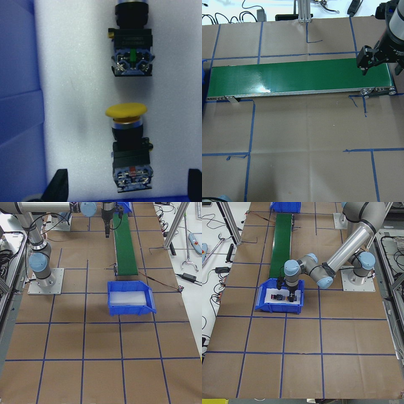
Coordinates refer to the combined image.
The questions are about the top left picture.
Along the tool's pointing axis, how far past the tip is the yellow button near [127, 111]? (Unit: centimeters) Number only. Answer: 2.7
